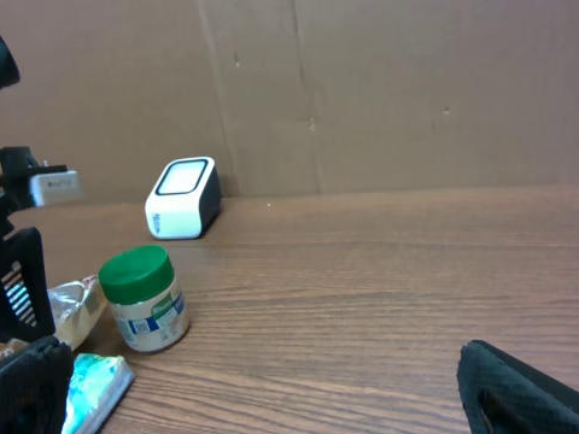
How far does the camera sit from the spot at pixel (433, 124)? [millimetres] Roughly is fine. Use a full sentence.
The range from the camera to the spot at pixel (433, 124) is 556 millimetres.
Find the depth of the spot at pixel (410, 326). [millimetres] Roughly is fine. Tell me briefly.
The spot at pixel (410, 326) sits 351 millimetres from the camera.
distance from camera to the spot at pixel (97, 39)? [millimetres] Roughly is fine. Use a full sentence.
Relative to the camera, the spot at pixel (97, 39) sits at a depth of 642 millimetres.
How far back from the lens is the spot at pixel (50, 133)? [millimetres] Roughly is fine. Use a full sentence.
In camera coordinates, the spot at pixel (50, 133) has a depth of 774 millimetres.
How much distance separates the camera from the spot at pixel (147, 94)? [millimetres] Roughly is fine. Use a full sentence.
The spot at pixel (147, 94) has a depth from the camera of 663 millimetres.
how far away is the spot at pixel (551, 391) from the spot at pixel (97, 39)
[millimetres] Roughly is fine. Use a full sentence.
The spot at pixel (97, 39) and the spot at pixel (551, 391) are 758 millimetres apart.
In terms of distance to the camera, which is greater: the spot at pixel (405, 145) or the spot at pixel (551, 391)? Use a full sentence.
In terms of distance to the camera, between the spot at pixel (405, 145) and the spot at pixel (551, 391) the larger belongs to the spot at pixel (405, 145).
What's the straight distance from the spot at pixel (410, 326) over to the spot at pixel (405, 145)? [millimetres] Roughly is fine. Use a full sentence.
The estimated distance from the spot at pixel (405, 145) to the spot at pixel (410, 326) is 311 millimetres.
